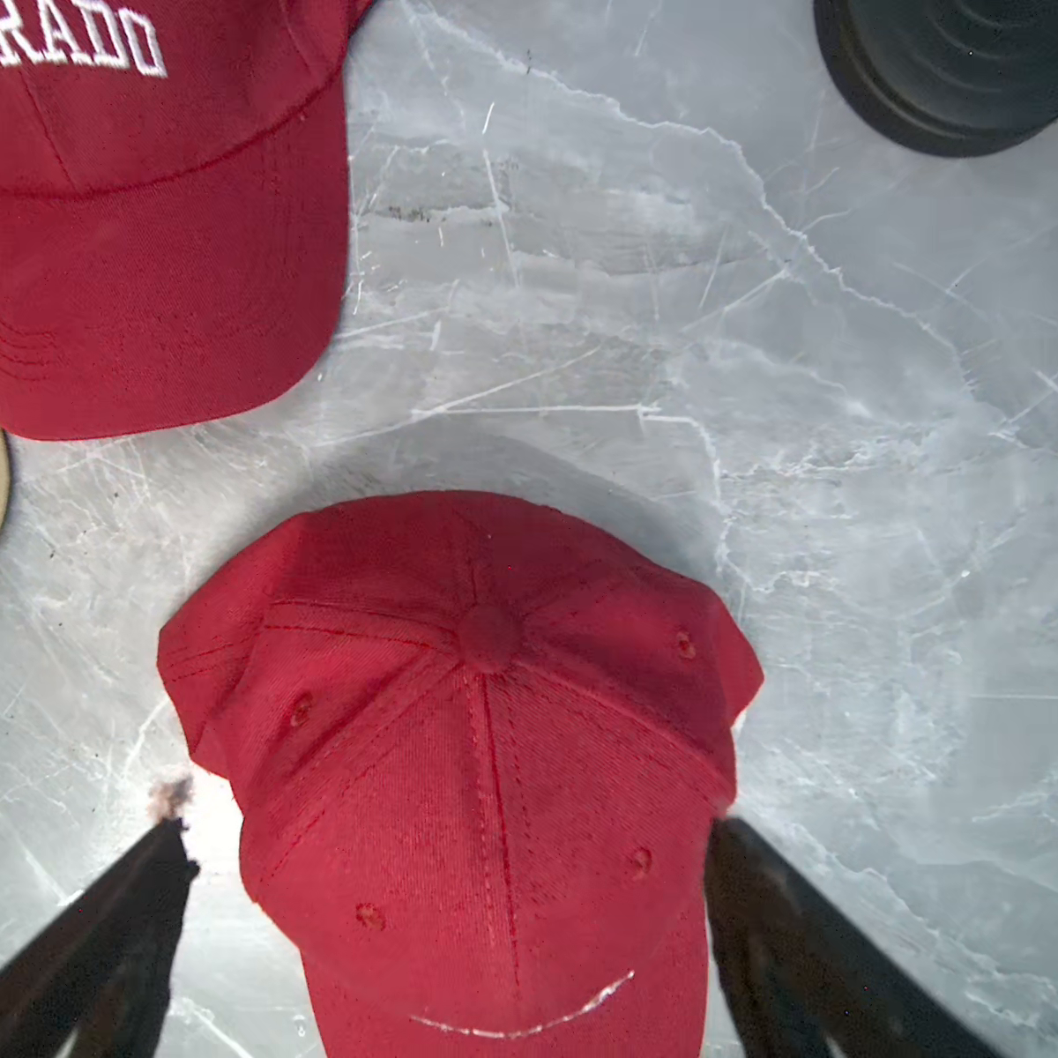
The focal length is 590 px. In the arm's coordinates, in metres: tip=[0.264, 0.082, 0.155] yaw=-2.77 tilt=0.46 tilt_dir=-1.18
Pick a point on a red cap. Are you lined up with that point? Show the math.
Red cap: at (462, 696)
Spot straight below the gripper: (453, 734)
Offset right in the picture: about 0.002 m
Offset up in the picture: about 0.009 m
Picture right, in the arm's axes = (cos(yaw), sin(yaw)) = (cos(-2.77), sin(-2.77)) = (-0.932, -0.363)
Picture up, in the arm's axes = (-sin(yaw), cos(yaw)) = (0.363, -0.932)
Move = offset right * picture right + offset up * picture up = 0.002 * (-0.932, -0.363) + 0.009 * (0.363, -0.932) = (0.001, -0.009) m
Goal = tip + move = (0.264, 0.082) + (0.001, -0.009) = (0.265, 0.073) m
Length of the move = sqrt(0.001^2 + (-0.009)^2) = 0.009 m
Lined up (within 0.02 m)? 0.009 < 0.02, so yes
